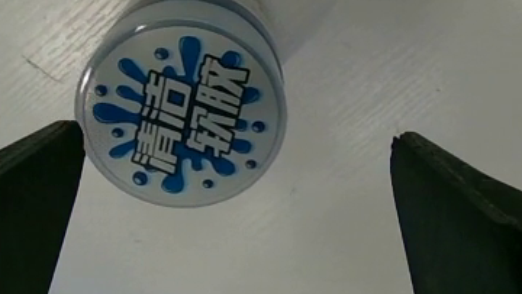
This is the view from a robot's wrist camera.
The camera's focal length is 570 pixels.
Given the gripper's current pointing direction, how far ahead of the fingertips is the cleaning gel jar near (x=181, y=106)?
Roughly 0.7 in.
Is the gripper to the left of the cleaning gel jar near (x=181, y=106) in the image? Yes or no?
No.
